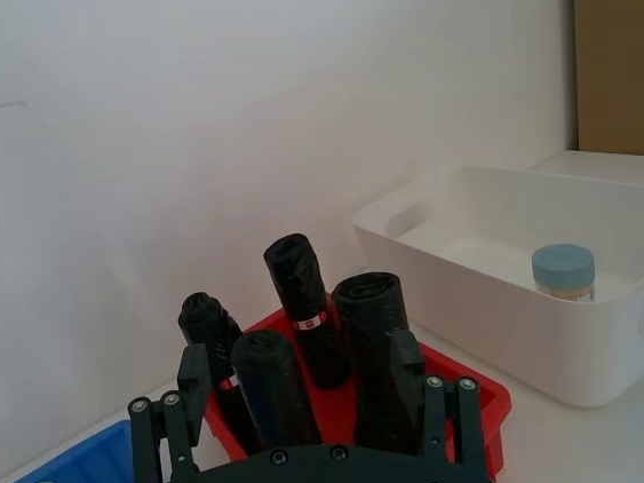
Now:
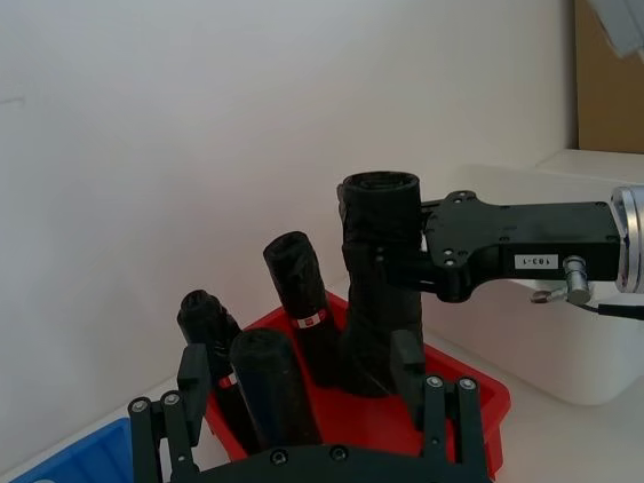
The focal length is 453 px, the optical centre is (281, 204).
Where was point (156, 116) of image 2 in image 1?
[156, 118]
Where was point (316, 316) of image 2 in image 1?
[316, 318]
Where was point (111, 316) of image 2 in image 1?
[112, 318]
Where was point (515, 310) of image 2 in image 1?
[515, 312]
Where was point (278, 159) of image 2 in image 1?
[278, 161]
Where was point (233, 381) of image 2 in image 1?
[235, 383]
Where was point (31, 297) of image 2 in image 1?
[32, 299]
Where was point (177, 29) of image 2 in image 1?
[178, 32]
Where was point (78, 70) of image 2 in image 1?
[79, 73]
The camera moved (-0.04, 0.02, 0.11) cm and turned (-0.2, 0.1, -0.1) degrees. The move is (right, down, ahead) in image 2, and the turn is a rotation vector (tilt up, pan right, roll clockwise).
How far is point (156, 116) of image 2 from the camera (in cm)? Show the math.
In image 1: (156, 118)
Lens distortion: small
Corrected for the turn = (156, 118) rotated by (0.2, -0.1, 0.1) degrees = (155, 116)
Parallax in x = 155 - 156 = -1 px, too small to triangulate
Depth ≈ 48.1 cm
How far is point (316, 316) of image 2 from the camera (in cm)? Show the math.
In image 1: (316, 318)
Lens distortion: small
Corrected for the turn = (316, 318) rotated by (0.2, -0.1, 0.1) degrees = (315, 316)
Parallax in x = 315 - 316 = -1 px, too small to triangulate
Depth ≈ 41.6 cm
